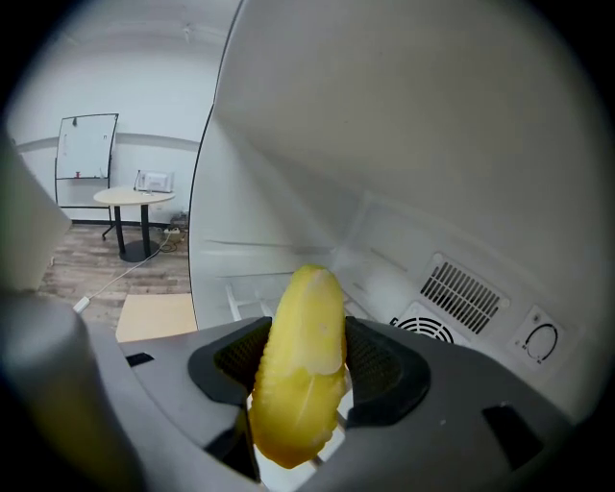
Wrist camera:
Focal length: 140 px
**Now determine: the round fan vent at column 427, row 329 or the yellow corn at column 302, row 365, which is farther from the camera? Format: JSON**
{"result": "round fan vent"}

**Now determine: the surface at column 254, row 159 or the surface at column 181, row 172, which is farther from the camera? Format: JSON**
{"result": "surface at column 181, row 172"}

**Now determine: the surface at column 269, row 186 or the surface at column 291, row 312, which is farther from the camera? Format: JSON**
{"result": "surface at column 269, row 186"}

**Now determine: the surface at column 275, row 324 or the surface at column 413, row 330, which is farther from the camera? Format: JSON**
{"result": "surface at column 413, row 330"}

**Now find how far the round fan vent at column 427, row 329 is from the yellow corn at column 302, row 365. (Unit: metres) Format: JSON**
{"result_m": 0.160}

